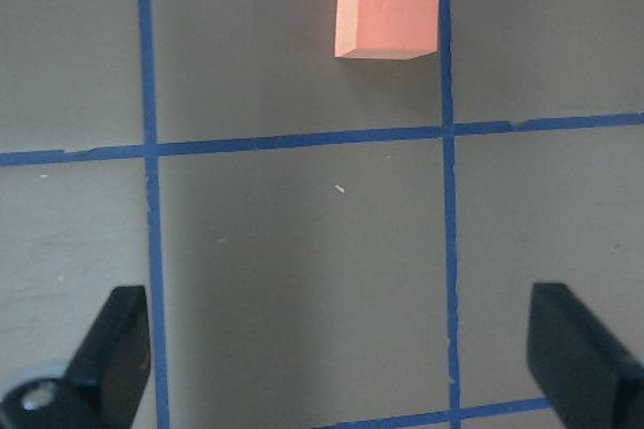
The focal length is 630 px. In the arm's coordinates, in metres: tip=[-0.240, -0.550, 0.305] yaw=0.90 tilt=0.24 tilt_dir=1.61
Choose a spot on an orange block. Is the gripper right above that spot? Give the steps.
Orange block: at (387, 3)
Spot straight below the gripper: (237, 173)
Offset right in the image ≈ 0.102 m
Offset up in the image ≈ 0.122 m
Image right, in the arm's axes = (cos(yaw), sin(yaw)) = (cos(0.90), sin(0.90)) = (0.622, 0.783)
Image up, in the arm's axes = (-sin(yaw), cos(yaw)) = (-0.783, 0.622)
Move = offset right * image right + offset up * image up = 0.102 * (0.622, 0.783) + 0.122 * (-0.783, 0.622) = (-0.032, 0.156) m
Target = tip + move = (-0.240, -0.550) + (-0.032, 0.156) = (-0.272, -0.394) m
Length of the move = sqrt((-0.032)^2 + 0.156^2) = 0.159 m
Lined up (within 0.02 m)? 0.159 >= 0.02, so no
